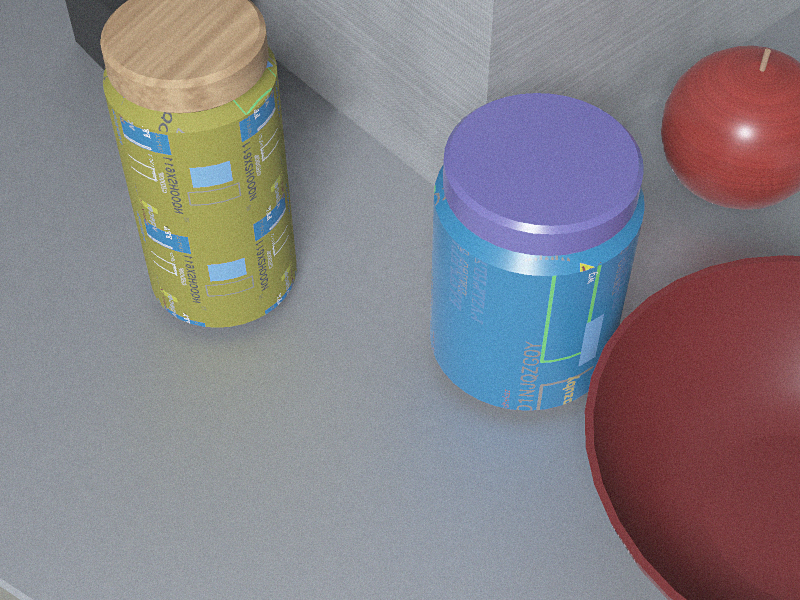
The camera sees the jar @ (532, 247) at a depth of 16.5 inches.
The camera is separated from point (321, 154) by 23.2 inches.
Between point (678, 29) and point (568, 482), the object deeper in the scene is point (678, 29).
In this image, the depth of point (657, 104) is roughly 24.1 inches.
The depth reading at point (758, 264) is 18.8 inches.
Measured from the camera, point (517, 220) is 16.4 inches away.
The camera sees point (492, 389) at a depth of 19.1 inches.
